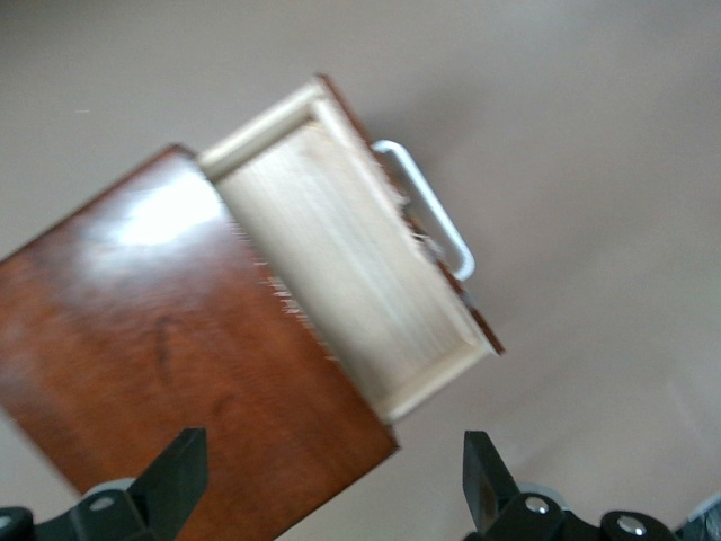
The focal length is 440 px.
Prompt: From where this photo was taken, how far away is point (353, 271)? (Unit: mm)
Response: 482mm.

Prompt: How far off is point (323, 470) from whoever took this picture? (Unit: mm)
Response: 408mm.

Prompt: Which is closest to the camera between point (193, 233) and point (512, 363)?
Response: Point (193, 233).

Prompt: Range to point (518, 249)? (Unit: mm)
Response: 623mm.

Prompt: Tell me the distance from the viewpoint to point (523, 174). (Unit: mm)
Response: 612mm.

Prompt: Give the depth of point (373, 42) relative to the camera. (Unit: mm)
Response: 574mm.

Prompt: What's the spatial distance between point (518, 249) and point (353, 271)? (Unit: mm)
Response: 274mm.

